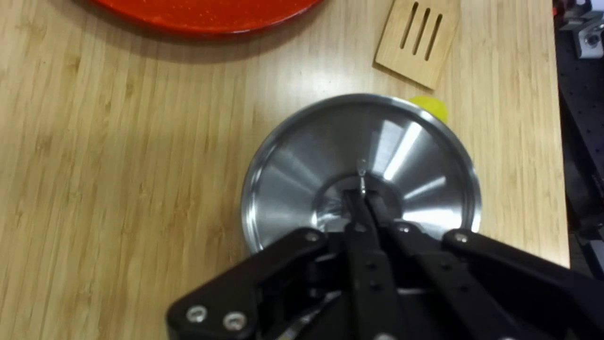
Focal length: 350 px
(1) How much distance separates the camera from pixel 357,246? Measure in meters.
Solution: 0.110 m
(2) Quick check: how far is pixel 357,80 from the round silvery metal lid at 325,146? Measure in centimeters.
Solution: 12.7 cm
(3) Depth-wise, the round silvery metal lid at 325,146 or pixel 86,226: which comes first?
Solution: the round silvery metal lid at 325,146
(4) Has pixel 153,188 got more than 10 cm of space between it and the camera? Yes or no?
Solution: yes
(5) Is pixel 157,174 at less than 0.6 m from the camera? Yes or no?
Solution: yes
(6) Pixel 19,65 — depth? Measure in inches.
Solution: 9.1 in
